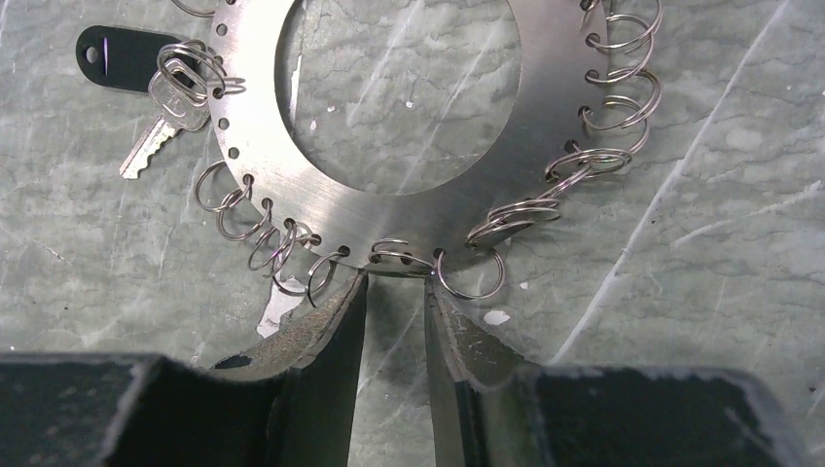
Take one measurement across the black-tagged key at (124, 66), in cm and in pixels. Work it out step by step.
True span ~ 2.3 cm
Endpoints: (121, 89), (130, 29)
Span in pixels = sqrt((130 - 121)**2 + (89 - 29)**2) = 61 px
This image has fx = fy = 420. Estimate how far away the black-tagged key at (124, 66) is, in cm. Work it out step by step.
Depth = focal length * true span / span in pixels = 420 * 2.3 / 61 = 15.8 cm
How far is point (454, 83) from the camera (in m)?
0.145
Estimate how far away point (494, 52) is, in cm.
14.2
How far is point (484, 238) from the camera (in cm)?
14.4
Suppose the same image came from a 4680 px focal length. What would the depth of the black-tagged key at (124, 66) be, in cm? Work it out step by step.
Depth = focal length * true span / span in pixels = 4680 * 2.3 / 61 = 176.5 cm
